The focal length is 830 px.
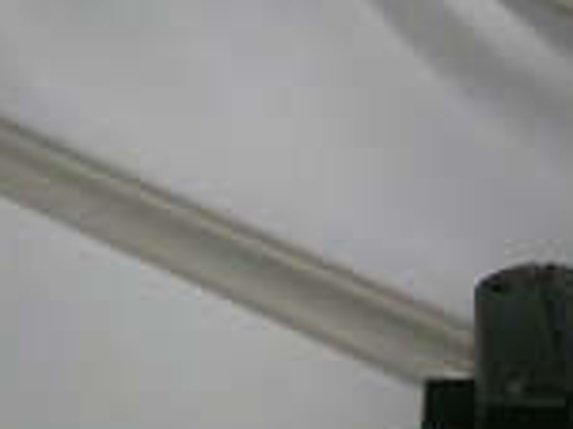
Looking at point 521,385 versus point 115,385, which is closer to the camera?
point 521,385

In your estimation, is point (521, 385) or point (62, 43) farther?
point (62, 43)

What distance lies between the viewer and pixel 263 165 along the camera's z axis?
138 millimetres

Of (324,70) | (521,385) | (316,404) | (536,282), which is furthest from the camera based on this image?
(324,70)

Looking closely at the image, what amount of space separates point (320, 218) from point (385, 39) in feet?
0.111

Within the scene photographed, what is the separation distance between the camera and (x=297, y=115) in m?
0.140

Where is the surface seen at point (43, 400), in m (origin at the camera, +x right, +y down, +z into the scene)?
(-0.036, 0.028, 0.133)

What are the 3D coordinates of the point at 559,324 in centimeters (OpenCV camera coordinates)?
(2.8, 1.1, 8.1)

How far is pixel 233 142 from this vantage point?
0.462 ft

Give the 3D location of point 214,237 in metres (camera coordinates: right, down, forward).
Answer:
(-0.011, 0.004, 0.135)

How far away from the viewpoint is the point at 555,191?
0.123 meters

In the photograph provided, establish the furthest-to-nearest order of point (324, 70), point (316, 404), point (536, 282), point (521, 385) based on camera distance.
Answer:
point (324, 70) > point (316, 404) > point (536, 282) > point (521, 385)

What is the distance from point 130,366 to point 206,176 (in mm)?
32

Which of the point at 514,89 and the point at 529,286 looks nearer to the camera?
the point at 529,286

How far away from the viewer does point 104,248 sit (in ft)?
0.458

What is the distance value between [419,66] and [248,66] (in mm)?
29

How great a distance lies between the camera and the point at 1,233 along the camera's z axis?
0.477 ft

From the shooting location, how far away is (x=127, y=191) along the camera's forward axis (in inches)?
5.59

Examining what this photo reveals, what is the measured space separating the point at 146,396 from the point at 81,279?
0.023m

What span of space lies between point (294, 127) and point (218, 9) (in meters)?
0.028

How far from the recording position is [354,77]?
0.140 metres

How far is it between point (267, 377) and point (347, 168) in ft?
0.115

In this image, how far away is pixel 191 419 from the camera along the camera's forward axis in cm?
12.6
